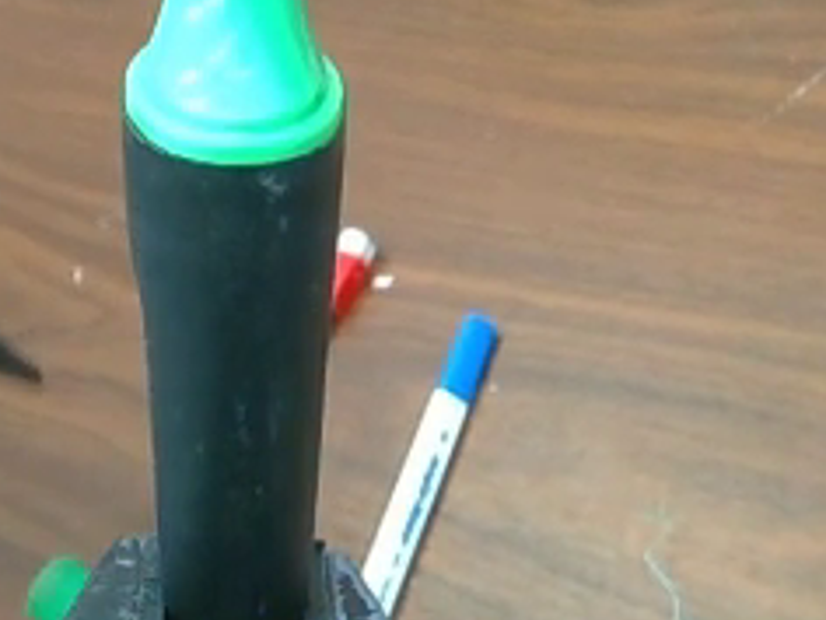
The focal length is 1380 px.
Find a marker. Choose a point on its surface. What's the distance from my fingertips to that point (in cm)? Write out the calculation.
Where the fingertips would meet: at (238, 580), depth ≈ 14.9 cm
Marker: at (229, 362), depth ≈ 10.5 cm
Ahead = object depth − fingertip depth = 10.5 − 14.9 = -4.4 cm
Right of the fingertips ≈ 0.0 cm
Down from the fingertips ≈ -2.2 cm
Total distance = √(ahead² + right² + down²) = √((-4.4)² + 0.0² + (-2.2)²) = 4.9 cm
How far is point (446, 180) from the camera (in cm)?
51.0
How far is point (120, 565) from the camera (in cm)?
13.5
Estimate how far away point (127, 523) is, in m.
0.518
